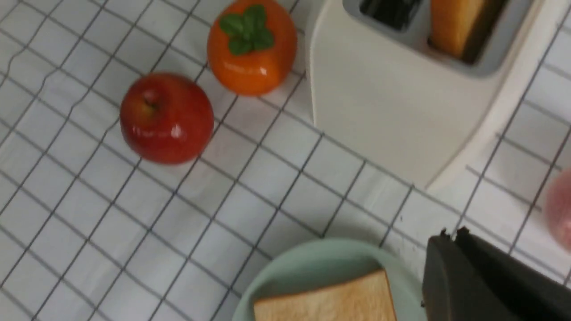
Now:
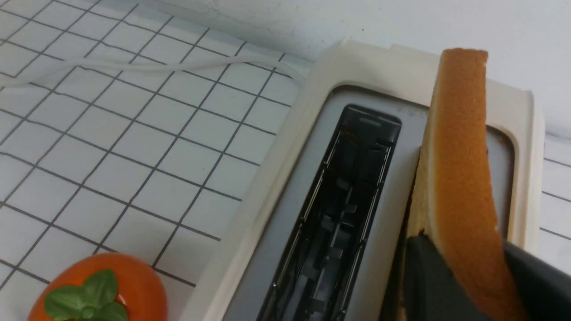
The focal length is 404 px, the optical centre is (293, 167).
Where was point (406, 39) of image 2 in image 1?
out of view
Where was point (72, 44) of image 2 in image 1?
out of view
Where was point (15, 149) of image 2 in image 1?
out of view
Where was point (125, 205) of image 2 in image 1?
out of view
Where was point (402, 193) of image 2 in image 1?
out of view
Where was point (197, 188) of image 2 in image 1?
out of view
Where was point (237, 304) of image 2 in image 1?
out of view
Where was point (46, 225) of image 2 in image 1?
out of view
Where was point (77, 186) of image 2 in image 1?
out of view
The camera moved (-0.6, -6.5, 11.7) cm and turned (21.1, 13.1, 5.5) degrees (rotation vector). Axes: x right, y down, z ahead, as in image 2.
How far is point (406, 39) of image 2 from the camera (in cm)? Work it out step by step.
Same point in image 1: out of view, so can't triangulate
Estimated depth ≈ 41.4 cm
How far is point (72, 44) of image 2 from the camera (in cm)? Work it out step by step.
Same point in image 1: out of view, so can't triangulate
Estimated depth ≈ 46.0 cm
